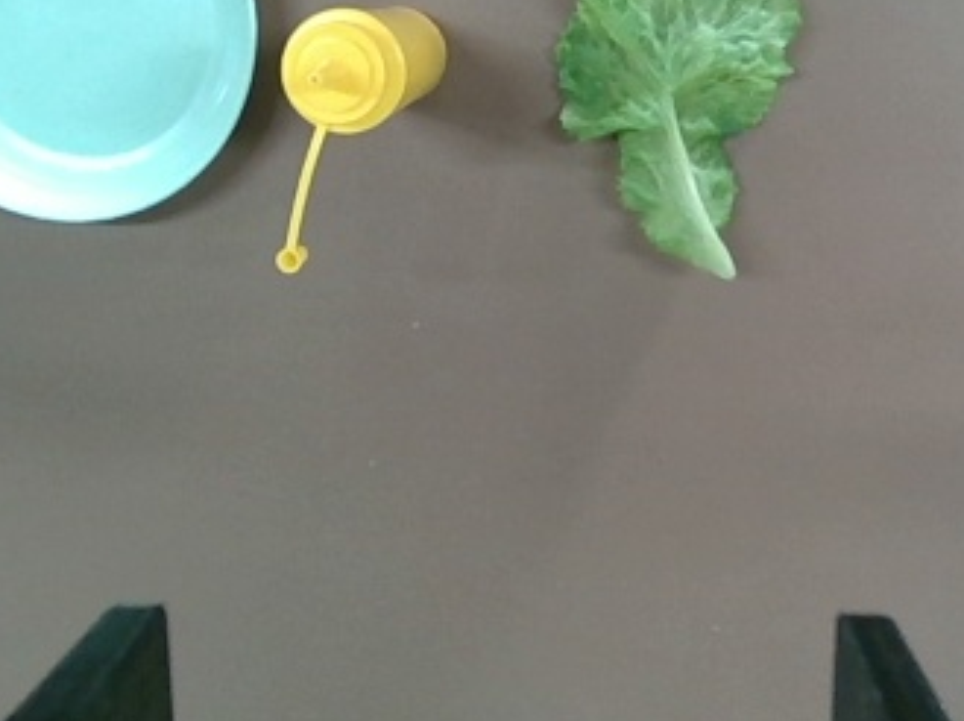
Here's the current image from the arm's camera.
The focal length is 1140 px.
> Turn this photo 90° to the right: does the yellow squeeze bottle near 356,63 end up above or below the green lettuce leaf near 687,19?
above
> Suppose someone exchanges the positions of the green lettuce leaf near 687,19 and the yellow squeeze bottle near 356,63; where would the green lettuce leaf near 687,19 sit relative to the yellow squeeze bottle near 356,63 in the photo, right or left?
left
